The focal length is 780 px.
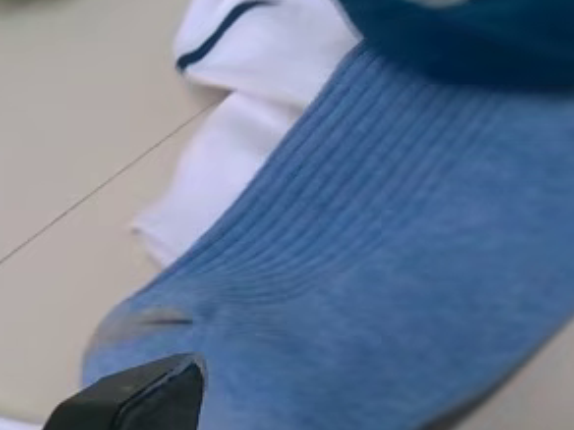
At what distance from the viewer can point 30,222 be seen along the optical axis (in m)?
0.268

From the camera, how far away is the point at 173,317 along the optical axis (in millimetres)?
164

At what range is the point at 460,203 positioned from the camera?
173mm

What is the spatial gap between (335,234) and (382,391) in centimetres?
4.0

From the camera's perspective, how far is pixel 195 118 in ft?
0.864

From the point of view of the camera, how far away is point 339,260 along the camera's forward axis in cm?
17.3

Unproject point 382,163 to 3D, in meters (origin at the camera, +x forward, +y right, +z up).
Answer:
(0.179, 0.022, 0.012)

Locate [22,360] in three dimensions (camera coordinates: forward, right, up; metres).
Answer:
(0.228, -0.075, -0.042)

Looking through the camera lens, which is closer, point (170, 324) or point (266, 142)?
point (170, 324)

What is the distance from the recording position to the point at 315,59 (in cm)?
23.3

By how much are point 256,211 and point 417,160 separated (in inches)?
1.55

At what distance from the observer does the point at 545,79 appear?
178 mm

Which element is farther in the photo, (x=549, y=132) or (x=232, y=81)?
(x=232, y=81)

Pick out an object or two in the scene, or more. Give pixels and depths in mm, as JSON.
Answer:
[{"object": "white sock", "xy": [254, 20], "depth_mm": 259}]

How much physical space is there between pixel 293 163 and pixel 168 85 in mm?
112

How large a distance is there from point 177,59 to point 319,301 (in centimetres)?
13.4

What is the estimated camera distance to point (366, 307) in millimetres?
164

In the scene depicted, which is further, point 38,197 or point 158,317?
point 38,197
